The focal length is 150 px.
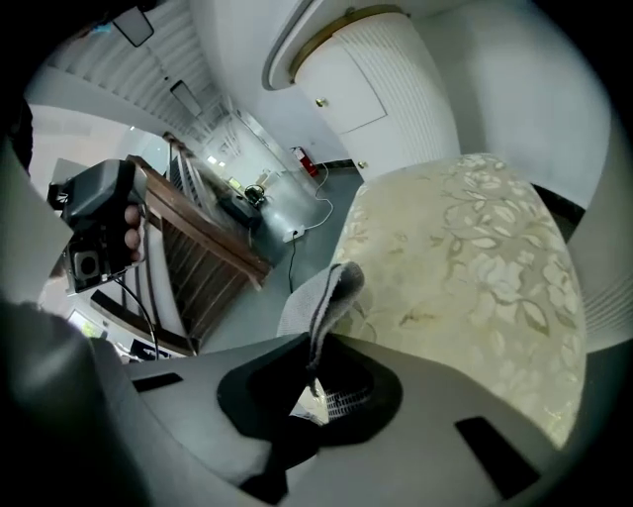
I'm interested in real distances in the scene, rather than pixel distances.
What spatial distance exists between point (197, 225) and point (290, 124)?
1.607 meters

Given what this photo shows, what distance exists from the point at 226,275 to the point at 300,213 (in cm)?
92.4

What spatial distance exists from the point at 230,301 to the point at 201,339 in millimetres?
646

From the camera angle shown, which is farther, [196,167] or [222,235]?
[196,167]

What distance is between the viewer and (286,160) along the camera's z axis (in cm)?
280.9

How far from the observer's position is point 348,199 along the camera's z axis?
3.659 ft

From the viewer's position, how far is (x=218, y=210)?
153.0cm

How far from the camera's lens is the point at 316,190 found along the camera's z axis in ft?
5.186

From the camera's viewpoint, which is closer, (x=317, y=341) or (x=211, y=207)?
(x=317, y=341)

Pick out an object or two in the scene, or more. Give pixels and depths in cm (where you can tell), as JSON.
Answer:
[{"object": "wooden slatted rack", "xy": [214, 262], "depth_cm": 130.0}, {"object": "cloth", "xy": [331, 293]}]

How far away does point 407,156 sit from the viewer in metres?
0.318

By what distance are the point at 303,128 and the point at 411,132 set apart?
1619mm

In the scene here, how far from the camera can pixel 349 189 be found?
1200 millimetres

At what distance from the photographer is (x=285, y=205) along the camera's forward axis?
1.897 m

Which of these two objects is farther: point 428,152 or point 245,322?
point 245,322

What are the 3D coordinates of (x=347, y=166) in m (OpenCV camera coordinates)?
(0.361, -0.976, 1.493)

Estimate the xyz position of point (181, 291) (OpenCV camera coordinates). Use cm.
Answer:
(-158.0, 43.5, 138.6)

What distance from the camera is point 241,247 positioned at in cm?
95.9
